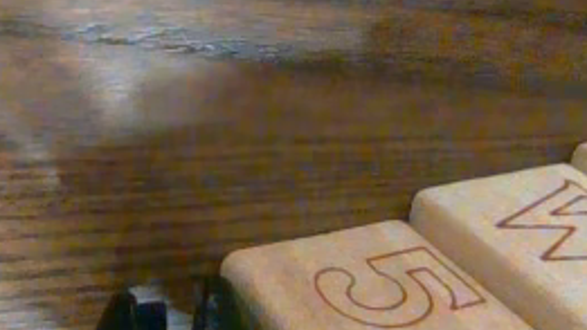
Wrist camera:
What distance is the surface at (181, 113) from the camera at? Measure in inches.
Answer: 3.4 inches
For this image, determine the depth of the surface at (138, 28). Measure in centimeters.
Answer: 7.9 centimeters
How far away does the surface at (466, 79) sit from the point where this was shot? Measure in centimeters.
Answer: 10.8 centimeters
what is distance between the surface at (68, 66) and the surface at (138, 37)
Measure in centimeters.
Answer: 0.8 centimeters
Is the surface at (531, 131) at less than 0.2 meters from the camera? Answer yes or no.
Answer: yes
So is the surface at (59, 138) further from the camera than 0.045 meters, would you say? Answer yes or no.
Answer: yes
